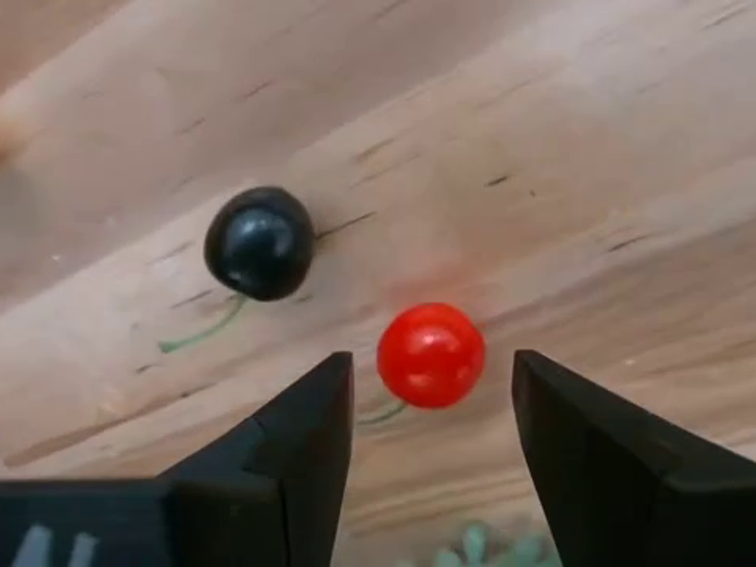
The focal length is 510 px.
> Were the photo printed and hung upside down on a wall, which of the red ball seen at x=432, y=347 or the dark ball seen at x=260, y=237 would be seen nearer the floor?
The dark ball.
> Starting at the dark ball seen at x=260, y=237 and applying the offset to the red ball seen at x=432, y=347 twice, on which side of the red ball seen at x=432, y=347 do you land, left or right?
Right.
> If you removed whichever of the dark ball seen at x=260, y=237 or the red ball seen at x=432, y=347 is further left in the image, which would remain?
The red ball.
